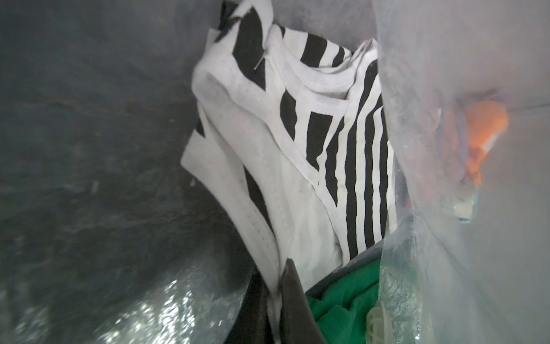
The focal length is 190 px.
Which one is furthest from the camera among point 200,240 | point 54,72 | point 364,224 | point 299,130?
point 364,224

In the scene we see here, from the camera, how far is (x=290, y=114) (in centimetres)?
12.8

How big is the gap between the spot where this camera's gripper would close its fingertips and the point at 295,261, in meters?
0.049

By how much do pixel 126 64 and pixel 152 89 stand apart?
13 millimetres

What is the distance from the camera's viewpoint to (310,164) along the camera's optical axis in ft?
0.476

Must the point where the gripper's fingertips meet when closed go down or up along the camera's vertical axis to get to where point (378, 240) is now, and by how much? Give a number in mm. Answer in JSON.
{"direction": "down", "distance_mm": 31}

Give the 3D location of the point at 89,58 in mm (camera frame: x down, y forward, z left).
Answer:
(-42, 79, 76)

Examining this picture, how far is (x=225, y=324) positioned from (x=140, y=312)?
49 millimetres

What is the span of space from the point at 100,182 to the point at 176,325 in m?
0.077

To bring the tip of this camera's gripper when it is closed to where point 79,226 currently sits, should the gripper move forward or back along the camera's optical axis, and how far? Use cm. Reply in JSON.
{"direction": "back", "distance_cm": 1.8}

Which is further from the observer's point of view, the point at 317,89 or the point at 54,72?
the point at 317,89

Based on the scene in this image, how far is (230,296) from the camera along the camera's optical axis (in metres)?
0.118

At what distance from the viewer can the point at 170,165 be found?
9.7 cm

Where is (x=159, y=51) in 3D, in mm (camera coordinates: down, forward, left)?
(-53, 94, 56)

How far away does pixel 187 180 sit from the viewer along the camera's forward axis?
102 millimetres

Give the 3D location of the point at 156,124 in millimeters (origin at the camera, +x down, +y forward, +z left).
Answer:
(-20, 93, 57)

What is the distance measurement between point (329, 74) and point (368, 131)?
0.081m

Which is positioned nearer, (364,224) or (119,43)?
(119,43)

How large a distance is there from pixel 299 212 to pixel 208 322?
8.2 centimetres

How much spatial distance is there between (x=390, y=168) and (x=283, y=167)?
7.17 inches

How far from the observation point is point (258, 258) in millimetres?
92

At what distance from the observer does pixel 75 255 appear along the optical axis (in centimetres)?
7.6

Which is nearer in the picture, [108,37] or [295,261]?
[108,37]

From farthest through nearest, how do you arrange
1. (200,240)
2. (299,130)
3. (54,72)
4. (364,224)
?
1. (364,224)
2. (299,130)
3. (200,240)
4. (54,72)

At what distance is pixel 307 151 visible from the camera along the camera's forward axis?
0.469ft

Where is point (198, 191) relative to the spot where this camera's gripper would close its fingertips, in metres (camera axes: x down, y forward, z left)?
(-0.038, 0.010, 0.042)

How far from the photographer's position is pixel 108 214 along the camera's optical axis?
0.271ft
